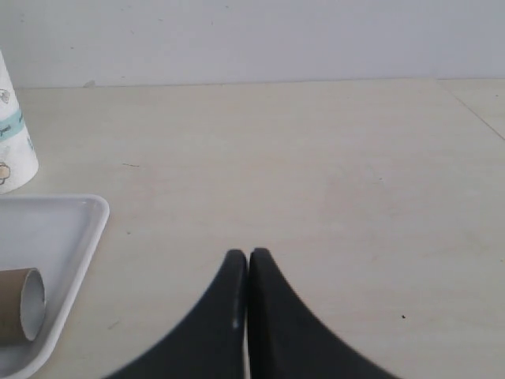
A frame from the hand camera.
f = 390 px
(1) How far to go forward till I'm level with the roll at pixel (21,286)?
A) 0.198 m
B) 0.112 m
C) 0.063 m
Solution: B
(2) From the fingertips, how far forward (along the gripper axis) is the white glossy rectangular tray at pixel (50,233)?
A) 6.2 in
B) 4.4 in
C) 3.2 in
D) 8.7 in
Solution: D
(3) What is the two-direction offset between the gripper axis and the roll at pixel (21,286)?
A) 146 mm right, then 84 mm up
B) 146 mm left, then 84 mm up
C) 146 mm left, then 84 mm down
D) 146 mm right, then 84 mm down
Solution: C
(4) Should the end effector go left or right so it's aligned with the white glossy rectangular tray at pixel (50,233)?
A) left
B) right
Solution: A
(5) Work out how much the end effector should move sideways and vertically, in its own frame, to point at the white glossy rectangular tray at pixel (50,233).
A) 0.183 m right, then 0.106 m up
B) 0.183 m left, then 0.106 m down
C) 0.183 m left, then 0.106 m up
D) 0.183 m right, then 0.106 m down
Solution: B
